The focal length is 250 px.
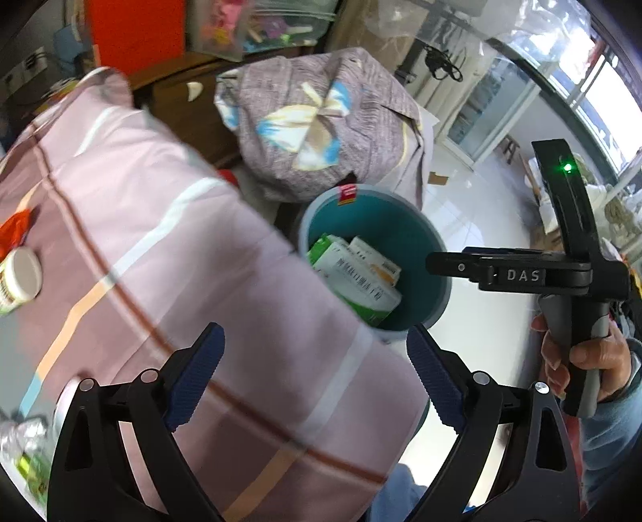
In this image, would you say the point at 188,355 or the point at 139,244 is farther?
the point at 139,244

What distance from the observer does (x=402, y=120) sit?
1.380 ft

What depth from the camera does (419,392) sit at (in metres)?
0.18

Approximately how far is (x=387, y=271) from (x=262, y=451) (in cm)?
32.6

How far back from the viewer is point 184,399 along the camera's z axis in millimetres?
66

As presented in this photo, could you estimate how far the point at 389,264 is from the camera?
394 millimetres

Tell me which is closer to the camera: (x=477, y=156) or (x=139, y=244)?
(x=139, y=244)

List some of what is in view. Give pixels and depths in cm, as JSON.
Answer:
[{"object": "pink bedspread", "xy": [168, 248], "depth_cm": 18.8}]

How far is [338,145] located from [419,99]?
3.871 ft

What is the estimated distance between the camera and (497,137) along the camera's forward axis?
3.569ft

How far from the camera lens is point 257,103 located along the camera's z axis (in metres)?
0.32

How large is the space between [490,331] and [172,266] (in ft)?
3.80

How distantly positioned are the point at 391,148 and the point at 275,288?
0.34 metres

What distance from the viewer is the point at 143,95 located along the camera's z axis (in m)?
0.32

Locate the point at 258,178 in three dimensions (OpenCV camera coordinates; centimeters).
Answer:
(-9.0, -13.4, 37.7)

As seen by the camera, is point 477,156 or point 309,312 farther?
point 477,156

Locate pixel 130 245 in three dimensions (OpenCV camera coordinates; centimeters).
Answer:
(-16.7, -1.4, 17.9)

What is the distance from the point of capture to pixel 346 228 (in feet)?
1.39
